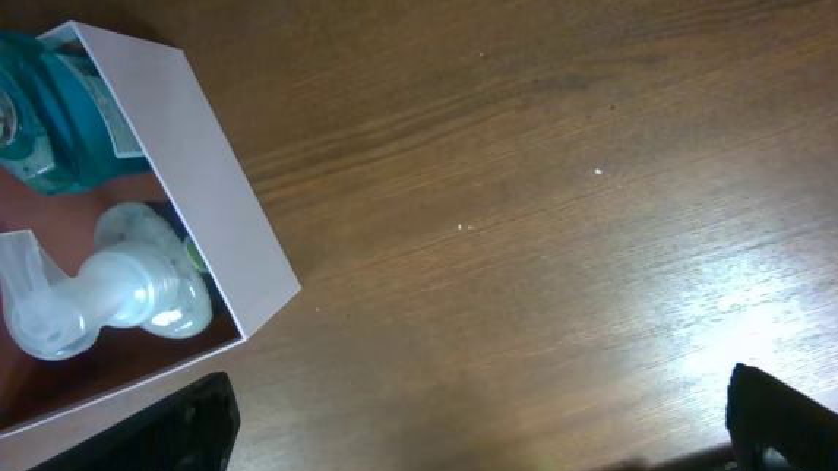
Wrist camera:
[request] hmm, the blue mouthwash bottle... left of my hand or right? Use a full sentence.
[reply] To grasp the blue mouthwash bottle, the jaws have to slide left.
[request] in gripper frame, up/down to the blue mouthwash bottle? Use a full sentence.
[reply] The vertical component of the blue mouthwash bottle's offset from the gripper axis, in the wrist image, is 1.2cm up.
